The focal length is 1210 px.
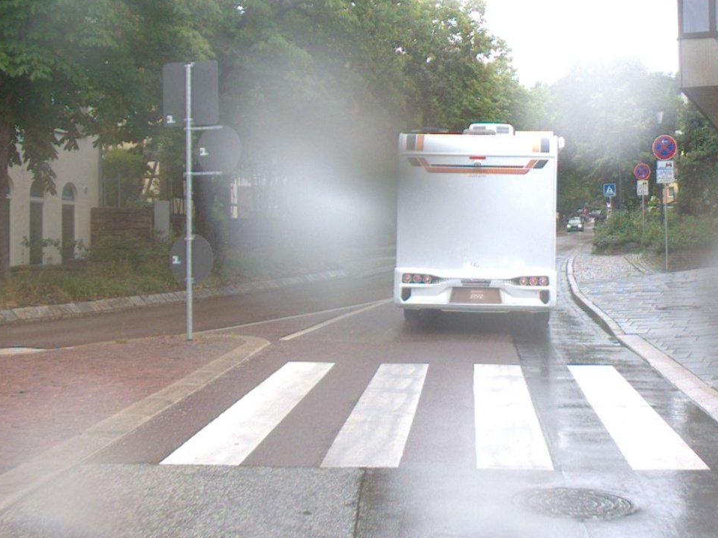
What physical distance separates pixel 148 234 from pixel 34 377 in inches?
1082

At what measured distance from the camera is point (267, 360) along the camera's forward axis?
13.5 m

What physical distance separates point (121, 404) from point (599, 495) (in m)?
4.76

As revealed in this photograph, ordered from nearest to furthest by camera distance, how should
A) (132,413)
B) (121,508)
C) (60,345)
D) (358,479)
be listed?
(121,508)
(358,479)
(132,413)
(60,345)

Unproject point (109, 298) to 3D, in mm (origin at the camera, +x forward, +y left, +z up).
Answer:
(23061, 4555, -511)

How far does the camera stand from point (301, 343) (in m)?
15.7

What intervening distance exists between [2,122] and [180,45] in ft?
11.7

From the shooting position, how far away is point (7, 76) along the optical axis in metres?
22.8

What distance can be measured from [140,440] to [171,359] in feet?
15.8

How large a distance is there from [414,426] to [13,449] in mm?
2784

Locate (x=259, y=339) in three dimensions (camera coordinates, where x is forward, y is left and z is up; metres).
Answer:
(15.55, 1.24, -0.84)

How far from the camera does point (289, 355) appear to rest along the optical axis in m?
14.2

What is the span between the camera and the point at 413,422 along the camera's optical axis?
9.28 metres

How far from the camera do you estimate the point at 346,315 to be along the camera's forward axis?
19474 millimetres

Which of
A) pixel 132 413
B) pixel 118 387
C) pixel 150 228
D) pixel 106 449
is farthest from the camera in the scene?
pixel 150 228

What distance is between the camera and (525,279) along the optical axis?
1612 centimetres

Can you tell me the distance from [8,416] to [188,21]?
50.1ft

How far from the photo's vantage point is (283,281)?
98.0ft

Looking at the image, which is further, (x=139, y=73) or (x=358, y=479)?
(x=139, y=73)

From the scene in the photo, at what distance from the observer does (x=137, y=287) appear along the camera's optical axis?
79.9 feet

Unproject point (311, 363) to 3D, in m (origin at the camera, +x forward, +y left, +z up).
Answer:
(13.08, 0.49, -0.96)

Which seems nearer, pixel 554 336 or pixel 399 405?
pixel 399 405

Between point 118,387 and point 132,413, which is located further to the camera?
point 118,387
